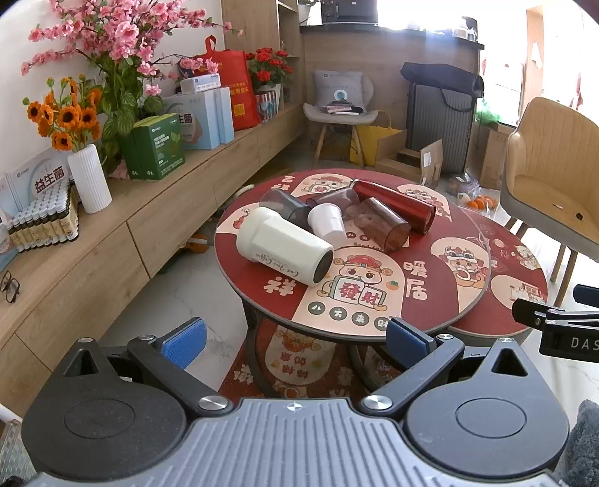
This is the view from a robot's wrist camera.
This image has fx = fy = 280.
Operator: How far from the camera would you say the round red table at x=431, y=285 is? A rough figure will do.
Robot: 0.42 m
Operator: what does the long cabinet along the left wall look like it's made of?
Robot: it looks like it's made of light wood.
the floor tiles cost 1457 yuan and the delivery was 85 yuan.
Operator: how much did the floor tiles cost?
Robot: 1457 yuan
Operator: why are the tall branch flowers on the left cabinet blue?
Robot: they aren't blue, the tall branch flowers are pink.
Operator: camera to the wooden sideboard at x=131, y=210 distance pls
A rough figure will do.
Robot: 0.68 m
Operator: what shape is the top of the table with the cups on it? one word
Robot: round
